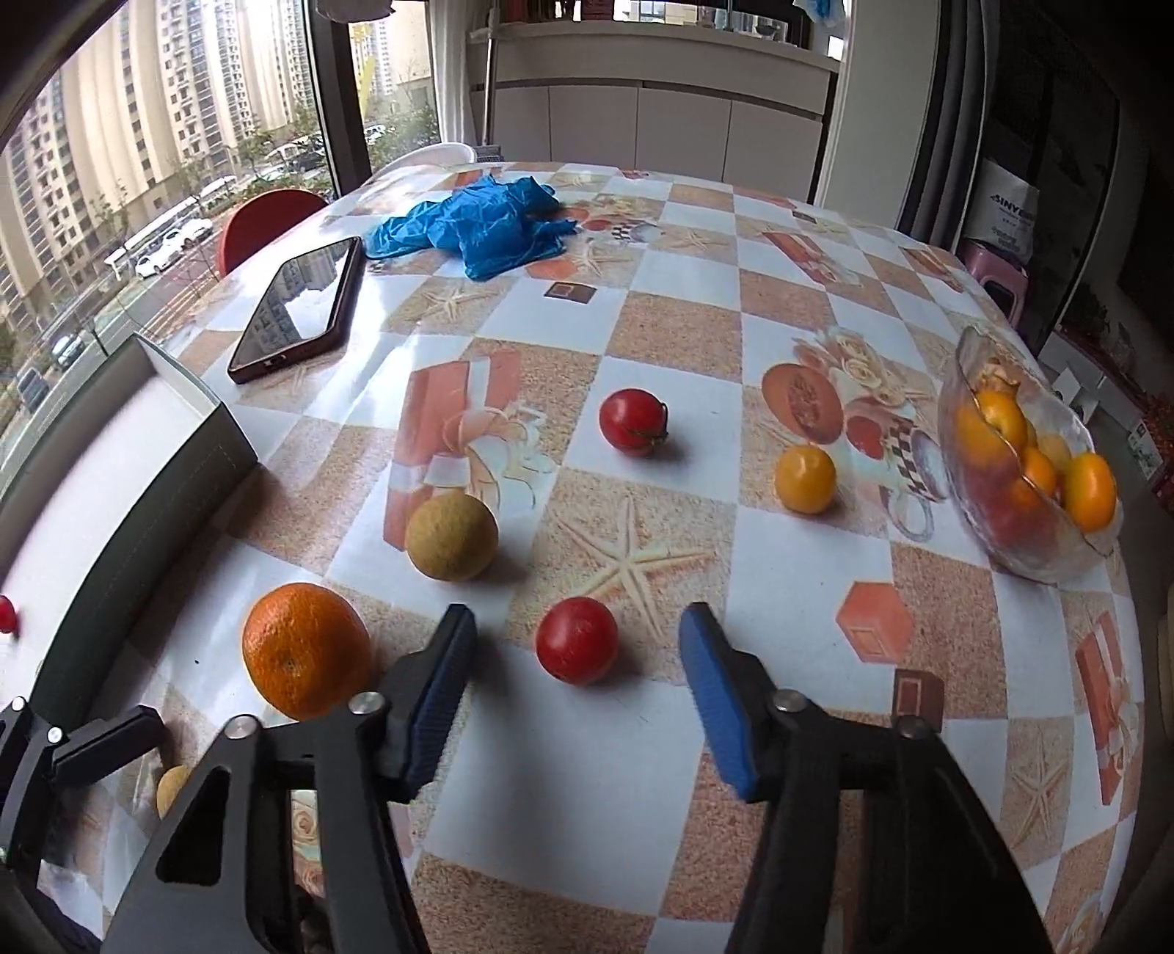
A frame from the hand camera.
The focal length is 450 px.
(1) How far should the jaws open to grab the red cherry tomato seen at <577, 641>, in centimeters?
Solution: 2.1 centimeters
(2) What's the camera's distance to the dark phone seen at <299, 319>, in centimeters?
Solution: 21.9 centimeters
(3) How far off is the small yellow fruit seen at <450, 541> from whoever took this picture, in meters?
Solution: 0.119 meters
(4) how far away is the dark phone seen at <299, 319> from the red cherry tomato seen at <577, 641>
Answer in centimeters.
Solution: 24.7 centimeters
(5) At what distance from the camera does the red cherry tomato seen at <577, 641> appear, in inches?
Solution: 4.2 inches
